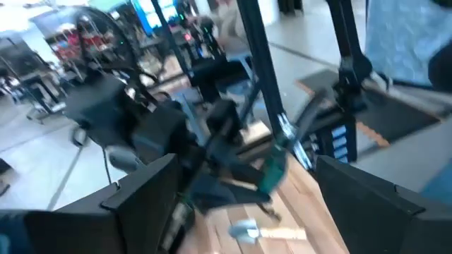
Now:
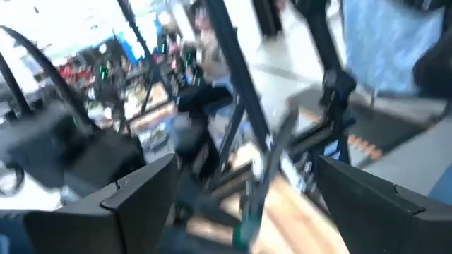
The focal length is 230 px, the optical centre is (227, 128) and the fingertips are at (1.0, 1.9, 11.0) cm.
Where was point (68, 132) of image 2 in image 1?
[123, 100]
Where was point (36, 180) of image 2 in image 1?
[96, 138]
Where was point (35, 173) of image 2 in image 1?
[97, 132]
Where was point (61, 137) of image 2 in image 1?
[120, 103]
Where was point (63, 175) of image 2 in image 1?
[126, 134]
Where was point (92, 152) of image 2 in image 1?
[150, 117]
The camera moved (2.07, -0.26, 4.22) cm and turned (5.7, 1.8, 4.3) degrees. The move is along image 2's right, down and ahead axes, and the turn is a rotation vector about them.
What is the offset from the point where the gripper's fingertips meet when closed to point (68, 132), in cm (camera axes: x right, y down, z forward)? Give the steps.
Same point in image 1: (123, 100)
Lens distortion: small
With the camera's turn undone = (123, 100) rotated by (-5.7, -1.8, -4.3) degrees = (114, 131)
Shift in x = 114 - 68 = 46 px
Pixels from centre = 114 - 227 = -113 px
Depth = (focal length * move right - pixels from centre * move ahead) / shift = (230 * 2.07 - (-113) * 4.22) / 46 = (476.1 - (-476.86)) / 46 = 952.96 / 46 = 20.7 cm
Right of the camera ~ -14.5 cm
Down from the camera ~ 0.3 cm
Offset = (right, down, depth) - fingertips = (-14.5, 0.3, 20.7) - (1.0, 1.9, 11.0) = (-15.5, -1.6, 9.7) cm
Would closing now pinch that exact spot? no
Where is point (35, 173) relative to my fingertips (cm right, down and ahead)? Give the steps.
Same point in image 1: (97, 132)
Lens distortion: small
With the camera's turn undone = (97, 132) rotated by (-5.7, -1.8, -4.3) degrees = (88, 166)
Shift in x = 88 - 35 = 53 px
Pixels from centre = 88 - 227 = -139 px
Depth = (focal length * move right - pixels from centre * move ahead) / shift = (230 * 2.07 - (-139) * 4.22) / 53 = (476.1 - (-586.58)) / 53 = 1062.68 / 53 = 20.1 cm
Right of the camera ~ -17.1 cm
Down from the camera ~ 3.9 cm
Offset = (right, down, depth) - fingertips = (-17.1, 3.9, 20.1) - (1.0, 1.9, 11.0) = (-18.1, 2.0, 9.1) cm
Would closing now pinch that exact spot? no
